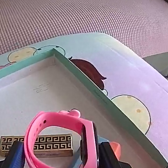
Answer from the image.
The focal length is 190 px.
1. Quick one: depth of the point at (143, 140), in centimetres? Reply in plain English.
The camera is separated from the point at (143, 140) by 18.3 cm.
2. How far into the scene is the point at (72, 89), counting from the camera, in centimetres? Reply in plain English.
The point at (72, 89) has a depth from the camera of 26.3 cm.
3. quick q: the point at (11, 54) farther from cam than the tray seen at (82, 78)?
yes
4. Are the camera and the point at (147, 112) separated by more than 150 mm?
yes
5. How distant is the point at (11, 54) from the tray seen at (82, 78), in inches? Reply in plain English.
The distance separating the tray seen at (82, 78) and the point at (11, 54) is roughly 6.6 in.
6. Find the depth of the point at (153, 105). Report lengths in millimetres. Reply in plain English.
The depth of the point at (153, 105) is 241 mm.
